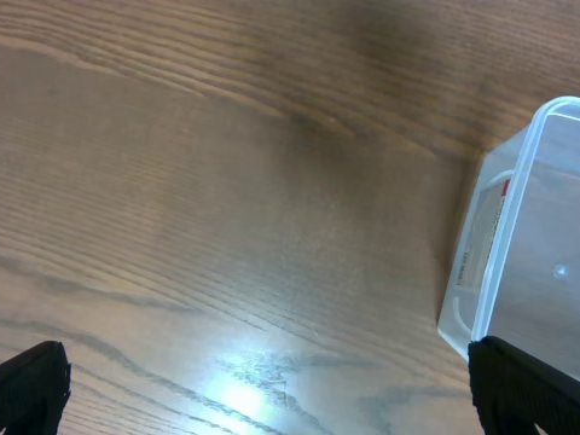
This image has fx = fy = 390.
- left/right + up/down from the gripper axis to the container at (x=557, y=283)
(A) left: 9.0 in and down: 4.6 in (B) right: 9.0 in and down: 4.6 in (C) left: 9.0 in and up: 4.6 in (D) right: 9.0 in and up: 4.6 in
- (B) right: 9.0 in and down: 4.6 in
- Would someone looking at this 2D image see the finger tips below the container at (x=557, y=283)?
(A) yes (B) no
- (A) yes
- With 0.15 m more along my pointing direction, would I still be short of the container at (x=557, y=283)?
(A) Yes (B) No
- (A) Yes
